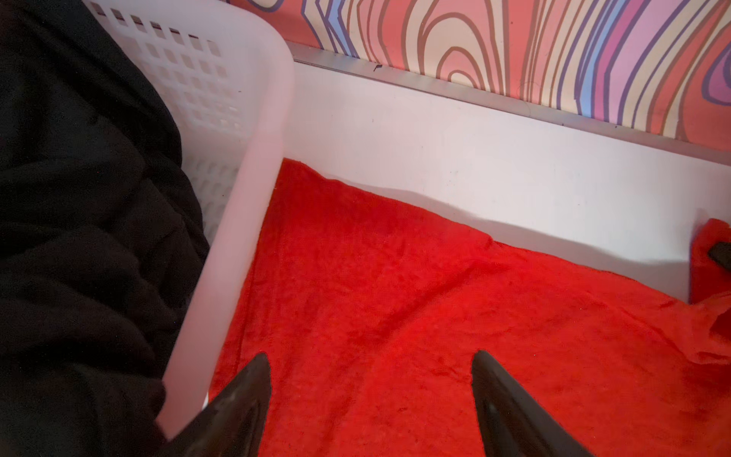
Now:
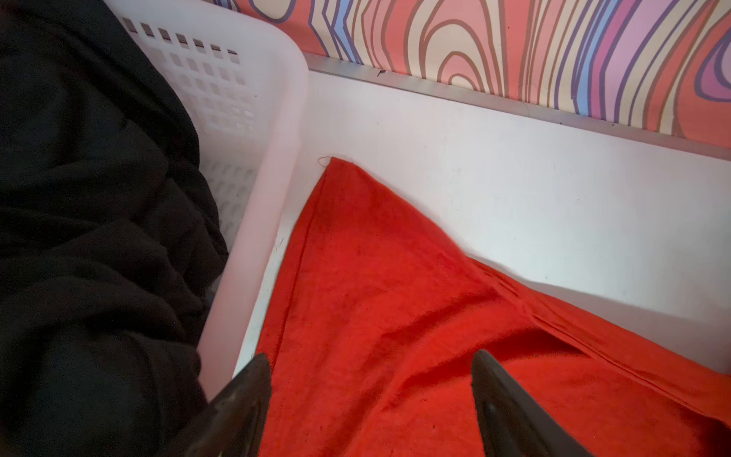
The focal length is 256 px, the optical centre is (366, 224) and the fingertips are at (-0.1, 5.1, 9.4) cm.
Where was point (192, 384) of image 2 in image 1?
[146, 426]
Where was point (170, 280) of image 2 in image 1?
[141, 293]
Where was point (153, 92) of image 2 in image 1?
[129, 85]
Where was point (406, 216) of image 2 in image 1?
[392, 218]
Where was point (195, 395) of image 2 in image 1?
[152, 437]
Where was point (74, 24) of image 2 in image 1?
[37, 10]
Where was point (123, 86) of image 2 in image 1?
[94, 78]
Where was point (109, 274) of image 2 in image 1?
[63, 293]
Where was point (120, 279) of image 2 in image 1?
[78, 299]
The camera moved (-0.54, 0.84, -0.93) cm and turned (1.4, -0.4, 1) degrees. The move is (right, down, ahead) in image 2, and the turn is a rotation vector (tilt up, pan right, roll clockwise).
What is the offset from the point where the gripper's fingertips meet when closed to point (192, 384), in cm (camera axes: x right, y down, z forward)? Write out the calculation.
Match in image 1: (146, 426)
Lens distortion: small
Without the rotation = (146, 426) rotated by (-1.4, 0.4, -1) degrees = (148, 439)
Shift in y = 439 - 384 = 55 px
Pixels from centre = 439 - 224 = 215 px
Depth = (focal length * move down - pixels from centre * move ahead) / shift = (256 * 0.84 - 215 * (-0.93)) / 55 = (215.04 - (-199.95)) / 55 = 414.99 / 55 = 7.5 cm
Right of the camera: about -5.2 cm
Down from the camera: about 4.4 cm
From the fingertips = (right, down, depth) - fingertips = (-5.2, 4.4, 7.5) - (-0.1, 5.1, 9.4) = (-5.1, -0.7, -1.9) cm
Between the fingers? no
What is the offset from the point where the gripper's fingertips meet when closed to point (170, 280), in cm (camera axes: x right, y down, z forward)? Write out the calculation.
Match in image 1: (141, 293)
Lens distortion: small
Without the rotation = (141, 293) rotated by (-1.4, 0.4, -1) degrees = (144, 303)
Shift in x = 144 - 170 = -26 px
Pixels from centre = 144 - 366 = -222 px
Depth = (focal length * move right - pixels from centre * move ahead) / shift = (256 * (-0.54) - (-222) * (-0.93)) / (-26) = (-138.24 - 206.46) / (-26) = -344.7 / (-26) = 13.3 cm
Right of the camera: about -10.2 cm
Down from the camera: about 2.7 cm
From the fingertips = (right, down, depth) - fingertips = (-10.2, 2.7, 13.3) - (-0.1, 5.1, 9.4) = (-10.1, -2.4, 3.9) cm
Between the fingers? no
